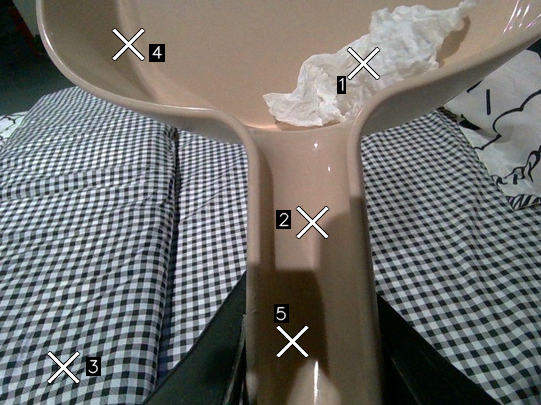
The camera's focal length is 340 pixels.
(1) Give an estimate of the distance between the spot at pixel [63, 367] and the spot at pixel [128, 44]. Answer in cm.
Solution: Approx. 48.5 cm.
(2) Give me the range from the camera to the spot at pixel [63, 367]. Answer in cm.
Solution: Approx. 47.6 cm.
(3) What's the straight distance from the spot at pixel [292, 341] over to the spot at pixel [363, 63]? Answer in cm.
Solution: Approx. 11.8 cm.
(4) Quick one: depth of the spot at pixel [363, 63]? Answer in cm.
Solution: Approx. 14.3 cm.
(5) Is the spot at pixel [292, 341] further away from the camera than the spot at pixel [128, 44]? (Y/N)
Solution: N.
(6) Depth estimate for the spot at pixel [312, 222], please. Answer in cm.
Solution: Approx. 9.0 cm.
